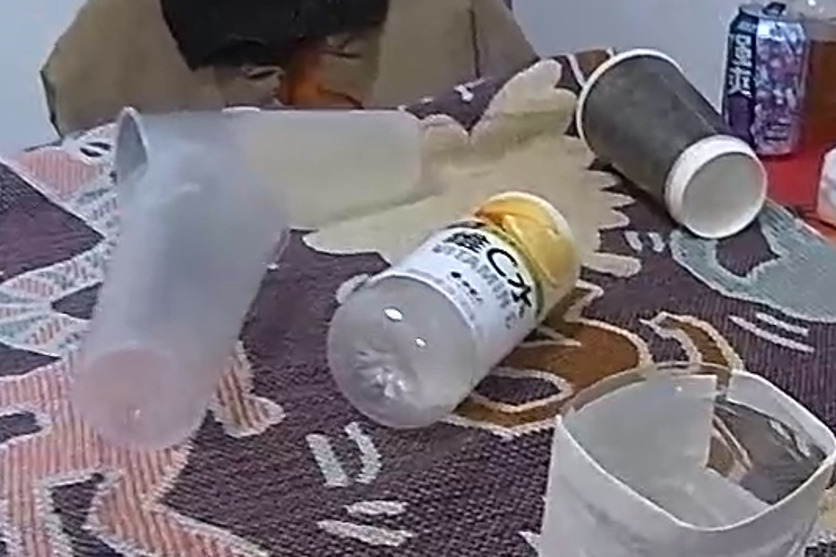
**Question:** Relative to the dark paper cup at column 668, row 143, does the yellow-capped bottle at column 457, row 308 belong to the foreground or the background of the shot?
**Answer:** the foreground

**Question:** From the camera's view, can you rule out the dark paper cup at column 668, row 143 being to the right of the yellow-capped bottle at column 457, row 308?
**Answer:** no

**Question:** If you index the photo as a matrix with rows counted from the top, does the yellow-capped bottle at column 457, row 308 sit in an earlier row than the dark paper cup at column 668, row 143?
**Answer:** no

**Question:** Calling sorted(objects, key=lambda o: o.y) on pixel coordinates with y pointing down, which is first, the yellow-capped bottle at column 457, row 308 or the dark paper cup at column 668, row 143?
**Answer:** the dark paper cup

